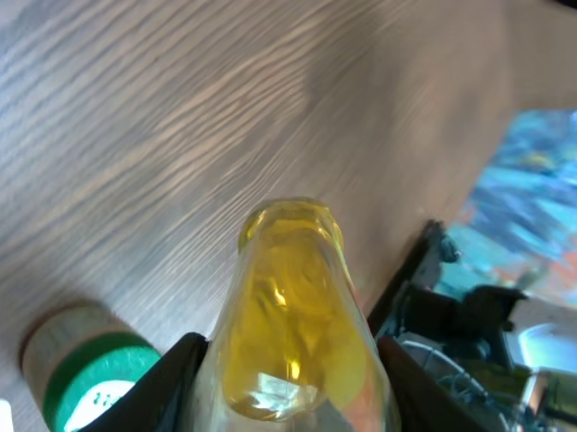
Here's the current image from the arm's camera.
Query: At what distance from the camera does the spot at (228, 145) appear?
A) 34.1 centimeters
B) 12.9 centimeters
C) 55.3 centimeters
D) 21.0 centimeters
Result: A
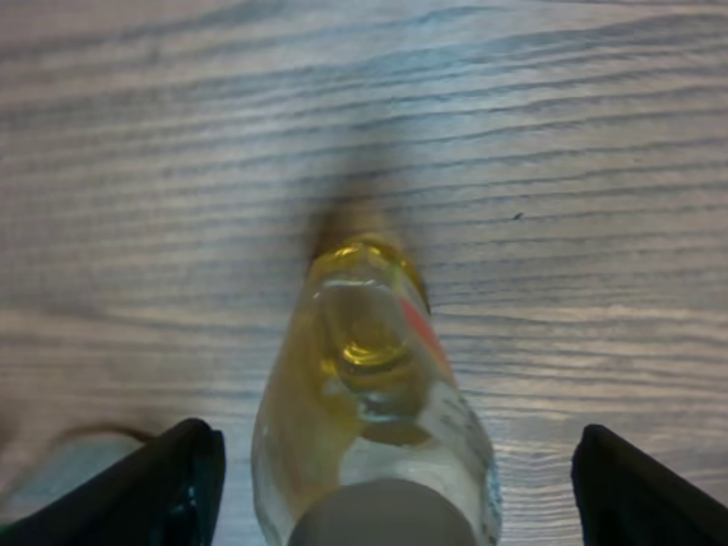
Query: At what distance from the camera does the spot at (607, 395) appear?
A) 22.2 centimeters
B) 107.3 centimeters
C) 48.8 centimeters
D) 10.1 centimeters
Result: A
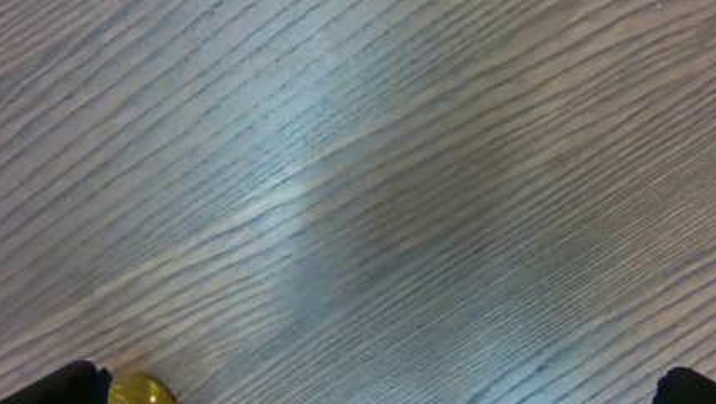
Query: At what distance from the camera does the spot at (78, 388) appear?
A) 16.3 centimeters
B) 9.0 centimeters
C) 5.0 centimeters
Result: B
